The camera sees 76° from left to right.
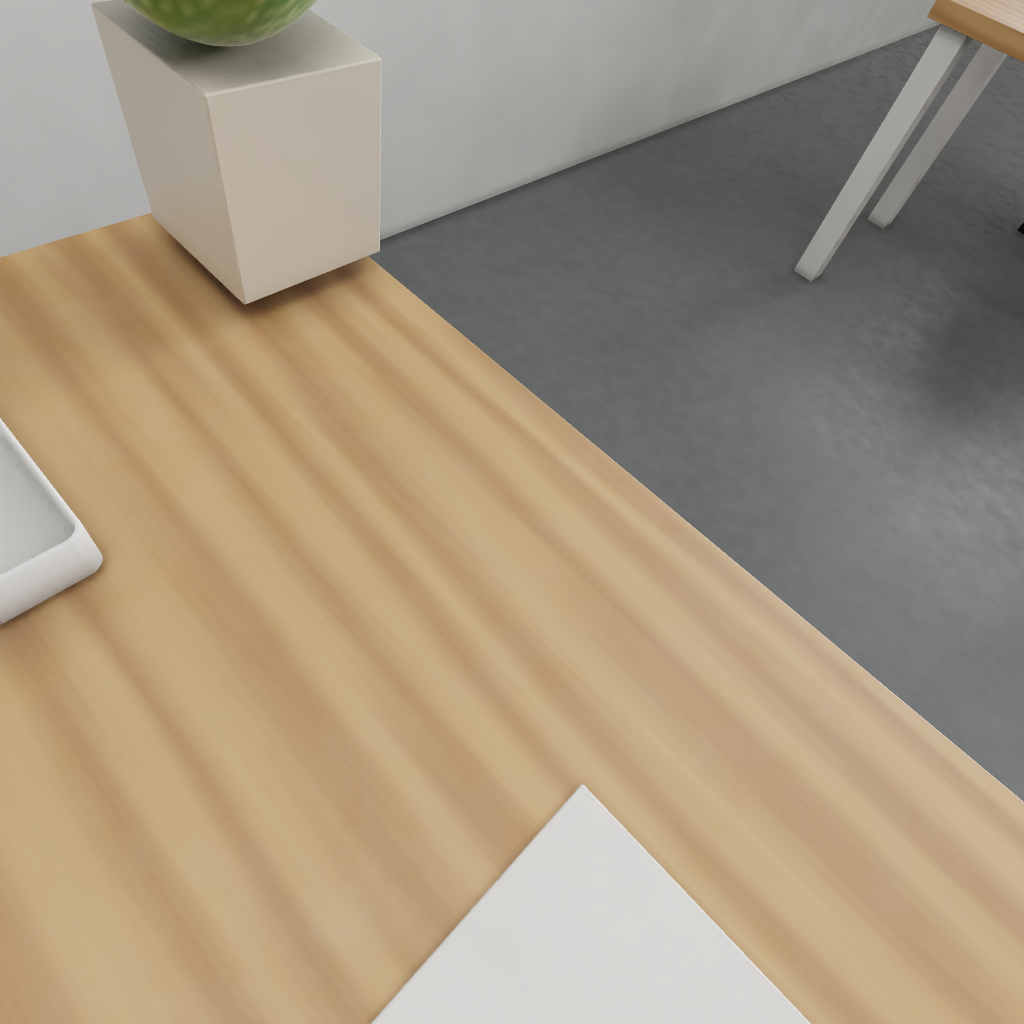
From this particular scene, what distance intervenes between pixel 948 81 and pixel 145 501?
4.635m

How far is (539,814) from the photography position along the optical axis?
373 millimetres

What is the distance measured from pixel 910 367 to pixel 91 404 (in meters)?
2.150

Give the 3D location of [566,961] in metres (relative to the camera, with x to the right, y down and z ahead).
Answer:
(0.028, 0.228, 0.333)

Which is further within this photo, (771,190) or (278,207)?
(771,190)

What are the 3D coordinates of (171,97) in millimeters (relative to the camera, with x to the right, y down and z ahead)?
(-227, -276, 437)

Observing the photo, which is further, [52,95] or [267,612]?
[52,95]

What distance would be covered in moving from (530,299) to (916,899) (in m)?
1.687

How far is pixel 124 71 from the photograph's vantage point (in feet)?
1.528

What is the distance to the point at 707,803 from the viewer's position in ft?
1.287

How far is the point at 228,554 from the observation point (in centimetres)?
43.0

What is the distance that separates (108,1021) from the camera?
0.293 m

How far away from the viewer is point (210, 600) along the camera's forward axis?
1.347 feet

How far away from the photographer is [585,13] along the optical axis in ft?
6.123

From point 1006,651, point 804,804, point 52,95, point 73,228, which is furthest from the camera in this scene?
point 1006,651

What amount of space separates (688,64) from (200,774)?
2840 mm

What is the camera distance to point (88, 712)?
363 mm

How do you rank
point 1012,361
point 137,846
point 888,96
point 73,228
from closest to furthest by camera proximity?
1. point 137,846
2. point 73,228
3. point 1012,361
4. point 888,96

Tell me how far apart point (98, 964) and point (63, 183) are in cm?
137.1

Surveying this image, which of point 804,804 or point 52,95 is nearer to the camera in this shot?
point 804,804

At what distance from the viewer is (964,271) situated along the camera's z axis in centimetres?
236.5

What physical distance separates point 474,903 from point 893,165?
3.381 m

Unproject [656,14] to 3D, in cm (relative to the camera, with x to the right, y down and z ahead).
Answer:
(46.1, -158.7, 209.2)
